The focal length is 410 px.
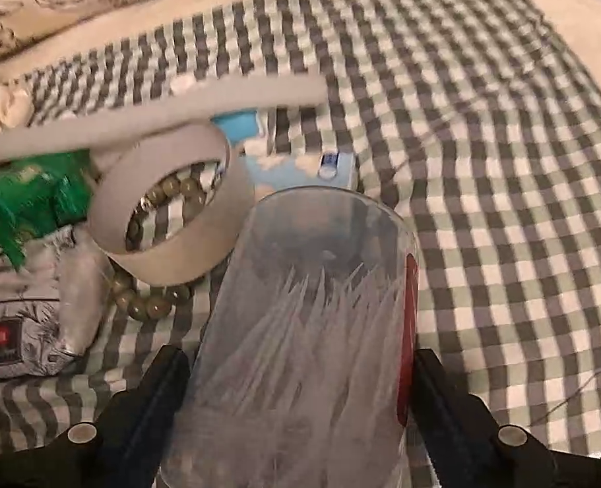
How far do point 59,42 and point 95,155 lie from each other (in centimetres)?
28.4

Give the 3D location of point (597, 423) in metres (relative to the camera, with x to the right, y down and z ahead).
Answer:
(0.135, 0.081, 0.135)

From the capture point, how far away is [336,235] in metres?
0.128

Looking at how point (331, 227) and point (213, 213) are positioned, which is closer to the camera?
point (331, 227)

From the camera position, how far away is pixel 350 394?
0.313ft

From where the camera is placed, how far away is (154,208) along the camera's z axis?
0.229 metres

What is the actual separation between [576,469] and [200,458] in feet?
0.279

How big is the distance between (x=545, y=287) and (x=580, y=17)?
0.939 ft

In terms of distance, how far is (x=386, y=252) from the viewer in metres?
0.124

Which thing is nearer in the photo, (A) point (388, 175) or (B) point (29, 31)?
(A) point (388, 175)

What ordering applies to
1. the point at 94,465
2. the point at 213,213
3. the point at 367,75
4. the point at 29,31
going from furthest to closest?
the point at 29,31, the point at 367,75, the point at 213,213, the point at 94,465

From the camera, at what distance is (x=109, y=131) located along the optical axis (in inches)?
7.72

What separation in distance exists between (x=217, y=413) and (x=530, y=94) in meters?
0.243

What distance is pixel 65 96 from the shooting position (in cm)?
30.3

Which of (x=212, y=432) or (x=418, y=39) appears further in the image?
(x=418, y=39)

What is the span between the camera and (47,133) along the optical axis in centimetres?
19.3

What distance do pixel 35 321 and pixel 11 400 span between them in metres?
0.049

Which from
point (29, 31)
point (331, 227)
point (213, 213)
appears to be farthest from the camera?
point (29, 31)

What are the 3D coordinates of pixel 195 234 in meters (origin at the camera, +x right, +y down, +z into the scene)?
(-0.044, -0.004, 0.169)

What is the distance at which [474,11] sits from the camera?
26.4 cm

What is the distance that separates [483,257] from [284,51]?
0.196 m

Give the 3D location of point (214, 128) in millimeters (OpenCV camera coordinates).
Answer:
(-44, -60, 202)

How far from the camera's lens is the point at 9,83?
1.091 feet
